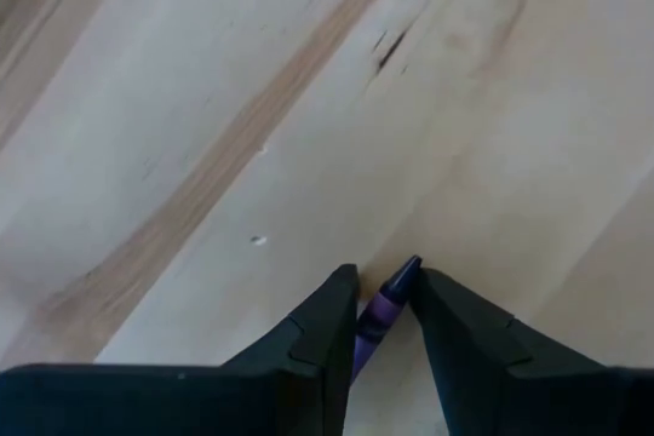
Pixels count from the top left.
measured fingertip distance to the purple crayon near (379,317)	21 mm
